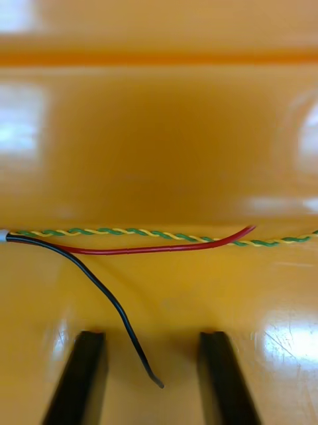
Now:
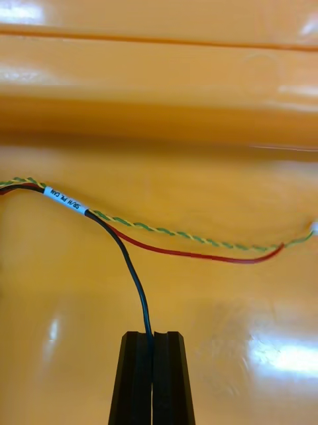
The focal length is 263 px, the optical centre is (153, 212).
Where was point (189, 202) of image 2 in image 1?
[186, 274]
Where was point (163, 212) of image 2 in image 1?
[150, 289]
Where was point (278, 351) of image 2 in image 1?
out of view
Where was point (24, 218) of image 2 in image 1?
out of view
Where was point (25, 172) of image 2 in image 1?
out of view
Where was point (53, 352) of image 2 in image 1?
out of view
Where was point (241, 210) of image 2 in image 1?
[262, 282]
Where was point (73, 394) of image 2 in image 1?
out of view
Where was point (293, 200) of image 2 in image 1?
out of view
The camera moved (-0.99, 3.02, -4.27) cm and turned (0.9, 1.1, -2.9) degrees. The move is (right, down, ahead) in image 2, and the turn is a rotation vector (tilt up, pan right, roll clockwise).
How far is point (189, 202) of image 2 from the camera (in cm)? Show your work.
In image 1: (186, 274)
Lens distortion: small
Without the rotation = (186, 274) rotated by (-0.9, -1.1, 2.9) degrees = (178, 280)
Shift in y = 280 − 202 = 78 px
Pixels from centre = 280 − 212 = 68 px
Depth = (focal length × move down − pixels from centre × move ahead) / shift = (263 × 3.02 − 68 × (-4.27)) / 78 = (794.26 − (-290.36)) / 78 = 1084.62 / 78 = 13.9 cm
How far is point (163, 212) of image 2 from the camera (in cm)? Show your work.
In image 1: (150, 289)
Lens distortion: small
Without the rotation = (150, 289) rotated by (-0.9, -1.1, 2.9) degrees = (141, 293)
Shift in y = 293 − 212 = 81 px
Pixels from centre = 293 − 212 = 81 px
Depth = (focal length × move down − pixels from centre × move ahead) / shift = (263 × 3.02 − 81 × (-4.27)) / 81 = (794.26 − (-345.87)) / 81 = 1140.13 / 81 = 14.1 cm
